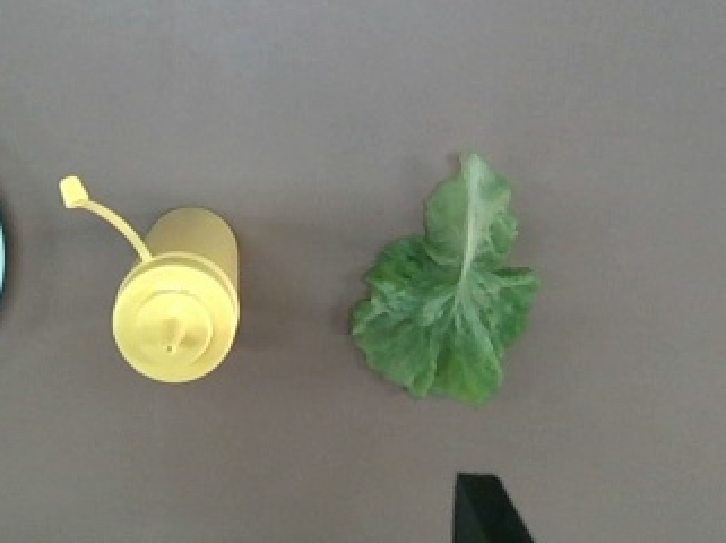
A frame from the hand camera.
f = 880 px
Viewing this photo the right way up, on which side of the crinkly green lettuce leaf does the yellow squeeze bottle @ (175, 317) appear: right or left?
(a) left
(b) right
(a) left
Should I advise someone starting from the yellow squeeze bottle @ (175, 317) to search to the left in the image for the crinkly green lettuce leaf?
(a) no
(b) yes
(a) no
